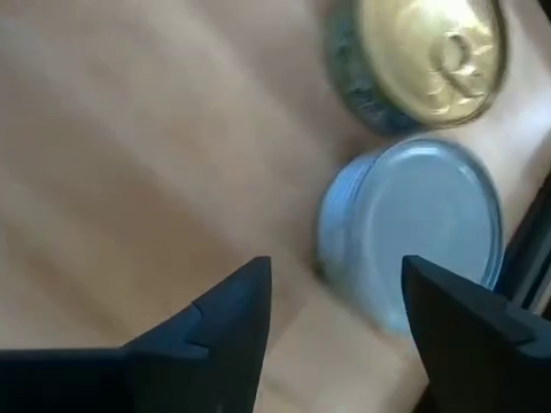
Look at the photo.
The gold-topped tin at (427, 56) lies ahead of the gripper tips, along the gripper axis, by 8 cm.
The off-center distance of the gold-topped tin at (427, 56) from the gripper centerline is 4 cm to the right.
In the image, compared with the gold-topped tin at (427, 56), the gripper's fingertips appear lower.
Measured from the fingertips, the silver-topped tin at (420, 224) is 6 cm away.
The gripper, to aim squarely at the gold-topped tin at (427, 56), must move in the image up.
